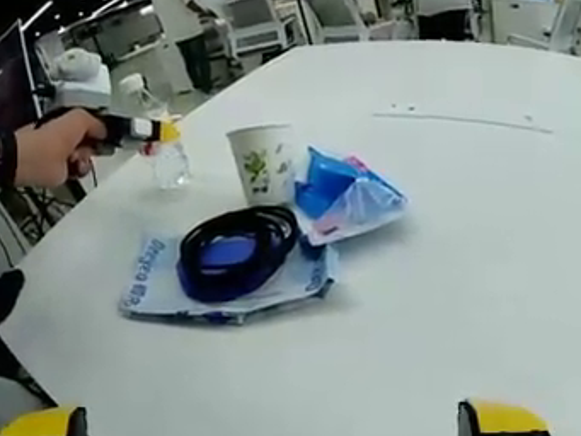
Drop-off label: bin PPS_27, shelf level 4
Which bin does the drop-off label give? Bin PPS_27
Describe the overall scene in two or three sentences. A white table in an office-like room holds a few everyday items, including a cup, a clear bottle, plastic packaging and a black coil. A hand reaches in from the left holding a yellow-tipped device, and two yellow gripper tips show at the bottom edge. Chairs and people's legs are visible in the background.
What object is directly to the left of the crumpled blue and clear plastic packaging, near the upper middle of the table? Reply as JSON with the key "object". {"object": "paper cup"}
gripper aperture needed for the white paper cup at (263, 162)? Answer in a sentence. It measures about 2.2 inches.
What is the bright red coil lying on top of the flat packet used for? The coil on the packet is black, not red, and its use isn't clear from the photo.
